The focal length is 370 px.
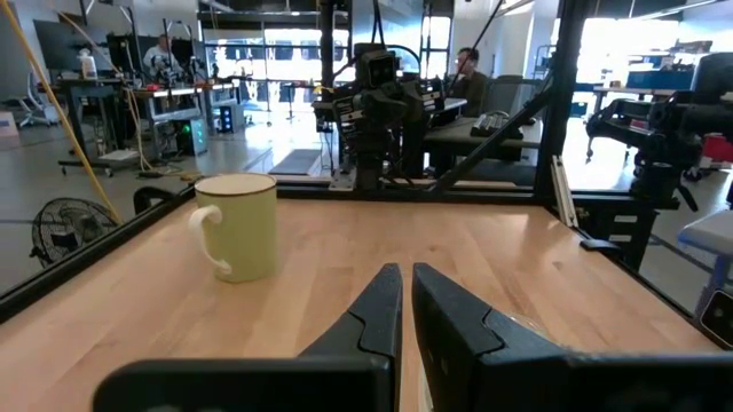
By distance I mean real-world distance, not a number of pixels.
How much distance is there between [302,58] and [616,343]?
477.6 cm

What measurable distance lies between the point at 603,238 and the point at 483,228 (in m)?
0.334

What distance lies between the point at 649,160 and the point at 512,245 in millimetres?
435

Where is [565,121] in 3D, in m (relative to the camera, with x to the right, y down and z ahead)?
(0.385, -0.174, 0.725)

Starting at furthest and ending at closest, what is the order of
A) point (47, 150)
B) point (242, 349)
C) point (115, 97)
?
point (47, 150), point (115, 97), point (242, 349)

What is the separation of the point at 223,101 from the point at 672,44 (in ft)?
16.944

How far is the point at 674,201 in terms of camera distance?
76.9 centimetres

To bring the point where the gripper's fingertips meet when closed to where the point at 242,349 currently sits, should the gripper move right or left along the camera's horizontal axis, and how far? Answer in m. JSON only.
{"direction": "left", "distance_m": 0.131}

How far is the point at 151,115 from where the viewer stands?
12.811ft

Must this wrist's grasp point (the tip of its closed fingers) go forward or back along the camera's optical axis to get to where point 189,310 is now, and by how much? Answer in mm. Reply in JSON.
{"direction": "forward", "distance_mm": 294}

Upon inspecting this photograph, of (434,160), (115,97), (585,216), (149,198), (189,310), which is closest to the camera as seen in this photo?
(189,310)

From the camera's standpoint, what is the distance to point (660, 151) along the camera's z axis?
74.6 centimetres

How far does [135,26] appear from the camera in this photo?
3.838 meters

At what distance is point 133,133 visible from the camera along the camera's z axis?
13.786 feet

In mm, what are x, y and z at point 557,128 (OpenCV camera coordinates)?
(371, -161, 729)

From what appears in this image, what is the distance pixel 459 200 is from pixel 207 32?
16.219ft

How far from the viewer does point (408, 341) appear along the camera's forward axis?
0.367 metres

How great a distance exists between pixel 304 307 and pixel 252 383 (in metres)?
0.397

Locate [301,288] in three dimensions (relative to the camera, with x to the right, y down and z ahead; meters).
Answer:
(-0.083, 0.096, 0.452)

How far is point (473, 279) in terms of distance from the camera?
18.98 inches

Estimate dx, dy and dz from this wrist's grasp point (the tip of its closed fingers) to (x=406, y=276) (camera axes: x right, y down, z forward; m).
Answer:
(0.038, 0.068, 0.379)

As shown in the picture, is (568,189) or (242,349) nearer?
(242,349)

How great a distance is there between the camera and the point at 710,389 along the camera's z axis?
0.116ft

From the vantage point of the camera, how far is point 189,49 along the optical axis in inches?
166.32

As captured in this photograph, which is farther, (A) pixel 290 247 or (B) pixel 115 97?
(B) pixel 115 97

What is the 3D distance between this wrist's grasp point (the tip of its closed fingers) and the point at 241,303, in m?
0.359

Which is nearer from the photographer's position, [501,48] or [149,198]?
[149,198]
